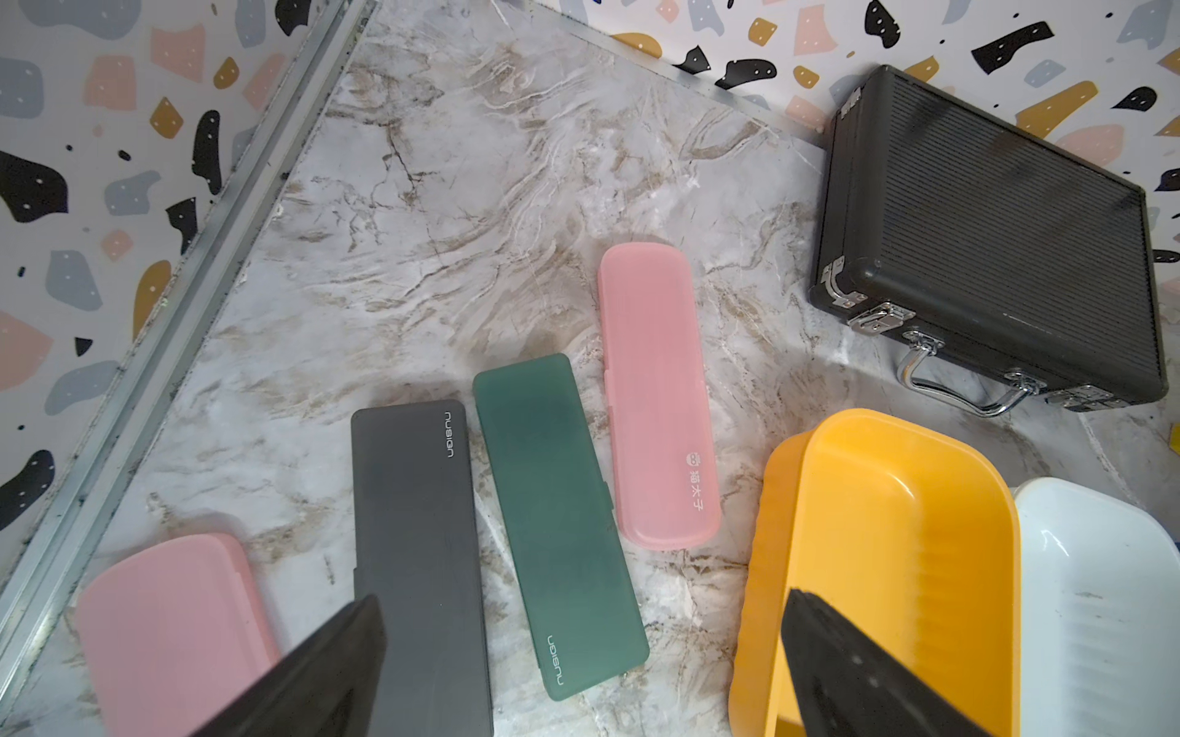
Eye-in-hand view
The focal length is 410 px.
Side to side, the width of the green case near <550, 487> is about 69 mm.
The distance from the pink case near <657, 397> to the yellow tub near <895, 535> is 224 mm.
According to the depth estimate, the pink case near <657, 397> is 308 mm from the camera.
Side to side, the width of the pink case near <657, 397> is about 76 mm.
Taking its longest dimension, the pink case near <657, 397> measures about 216 mm.
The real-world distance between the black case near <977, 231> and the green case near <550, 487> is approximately 391 mm.
